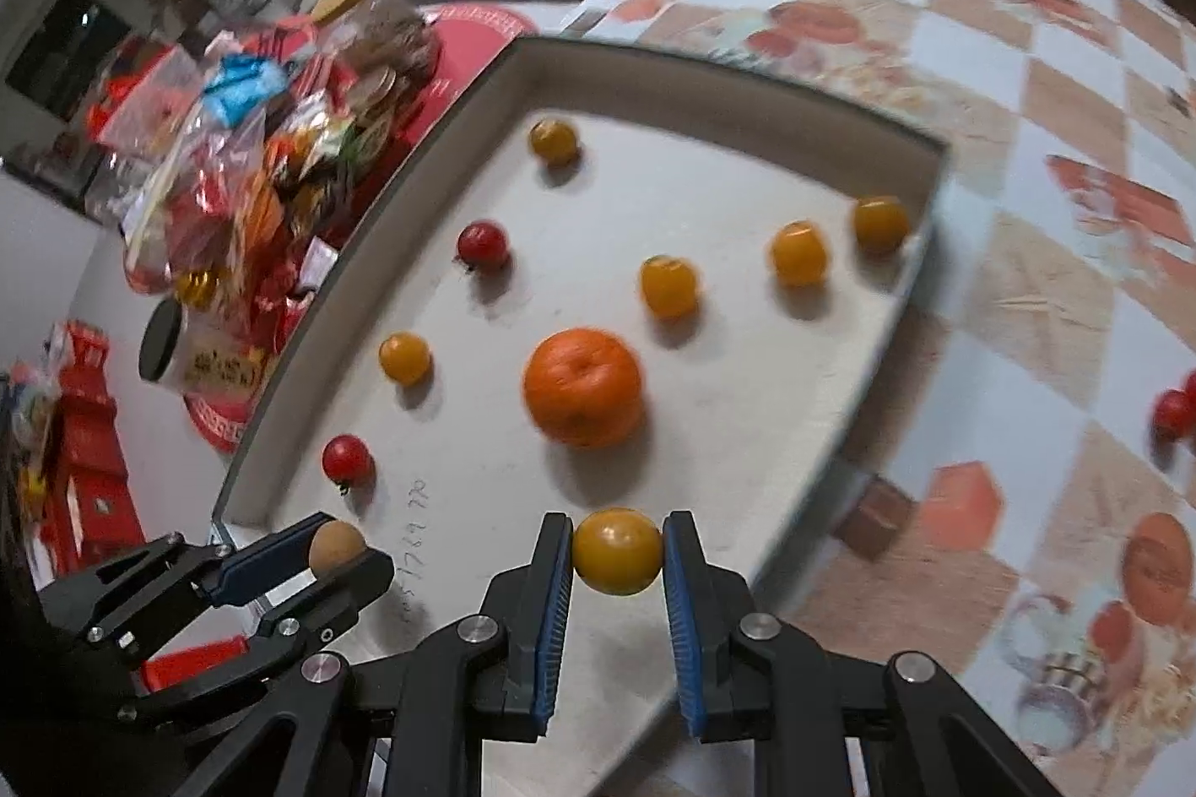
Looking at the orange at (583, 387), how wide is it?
approx. 3.8 centimetres
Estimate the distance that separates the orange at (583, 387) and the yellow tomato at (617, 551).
approx. 5.6 centimetres
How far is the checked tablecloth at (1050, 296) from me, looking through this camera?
approx. 14.4 centimetres
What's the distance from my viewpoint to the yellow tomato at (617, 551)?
approx. 11.1 centimetres
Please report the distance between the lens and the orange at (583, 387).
approx. 15.1 centimetres
